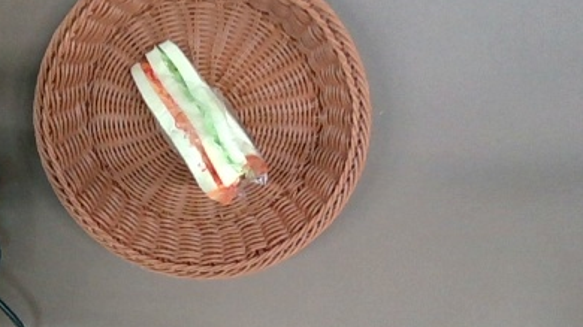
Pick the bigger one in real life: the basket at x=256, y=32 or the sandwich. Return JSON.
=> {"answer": "basket"}
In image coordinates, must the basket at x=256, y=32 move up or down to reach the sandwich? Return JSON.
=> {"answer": "down"}
